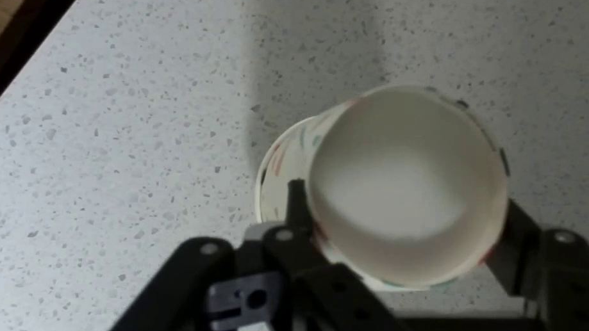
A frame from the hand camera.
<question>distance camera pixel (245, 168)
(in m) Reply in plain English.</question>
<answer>Seen from the camera, pixel (245, 168) lies at a depth of 0.263m.</answer>
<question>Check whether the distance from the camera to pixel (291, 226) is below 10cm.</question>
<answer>No</answer>
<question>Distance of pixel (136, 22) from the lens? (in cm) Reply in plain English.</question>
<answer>From the lens, pixel (136, 22) is about 26.5cm away.</answer>
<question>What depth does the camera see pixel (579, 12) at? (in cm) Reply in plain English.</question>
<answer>The range from the camera to pixel (579, 12) is 29.2cm.</answer>
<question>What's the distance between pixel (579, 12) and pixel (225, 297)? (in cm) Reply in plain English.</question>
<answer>A string stretched from pixel (579, 12) to pixel (225, 297) would measure 29.5cm.</answer>
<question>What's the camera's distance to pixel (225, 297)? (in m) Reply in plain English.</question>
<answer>From the lens, pixel (225, 297) is about 0.112m away.</answer>
